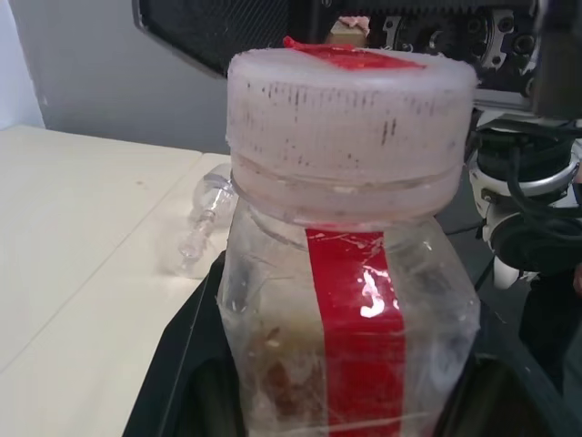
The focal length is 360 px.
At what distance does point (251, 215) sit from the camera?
0.211ft

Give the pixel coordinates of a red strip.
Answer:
(359, 329)

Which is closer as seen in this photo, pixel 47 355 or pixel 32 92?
pixel 47 355

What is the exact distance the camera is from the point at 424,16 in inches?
3.98

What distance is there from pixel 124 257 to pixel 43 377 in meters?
0.151

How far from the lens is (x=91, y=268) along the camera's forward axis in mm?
387

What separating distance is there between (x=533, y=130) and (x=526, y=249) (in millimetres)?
98

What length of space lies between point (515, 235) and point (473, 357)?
0.813ft

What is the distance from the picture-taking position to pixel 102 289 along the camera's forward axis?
0.364 metres

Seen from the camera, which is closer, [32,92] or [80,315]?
[80,315]

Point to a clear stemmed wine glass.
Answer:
(202, 214)

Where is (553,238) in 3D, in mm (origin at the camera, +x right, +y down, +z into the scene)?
(186, 14, 256)

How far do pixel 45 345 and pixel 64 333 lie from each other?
0.016 metres

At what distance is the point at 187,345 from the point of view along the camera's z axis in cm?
6.1

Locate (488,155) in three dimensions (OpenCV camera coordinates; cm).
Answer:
(13.3, -4.5, 24.5)

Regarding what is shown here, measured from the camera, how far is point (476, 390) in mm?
61

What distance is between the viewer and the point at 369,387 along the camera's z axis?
0.059 metres

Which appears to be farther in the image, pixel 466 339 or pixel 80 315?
pixel 80 315

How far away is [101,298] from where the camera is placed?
35.5 centimetres
